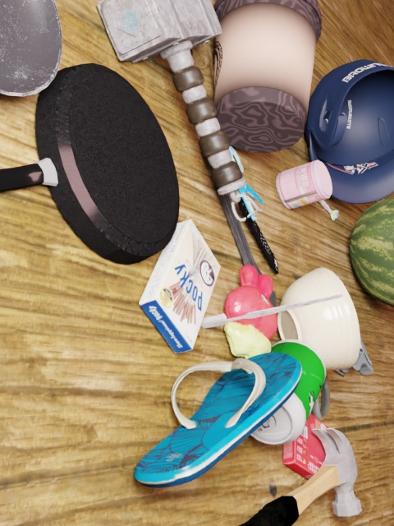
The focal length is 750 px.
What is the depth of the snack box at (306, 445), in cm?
108.6
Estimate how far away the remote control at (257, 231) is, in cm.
111.6
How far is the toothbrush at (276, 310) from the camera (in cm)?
90.1
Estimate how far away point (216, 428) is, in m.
0.795
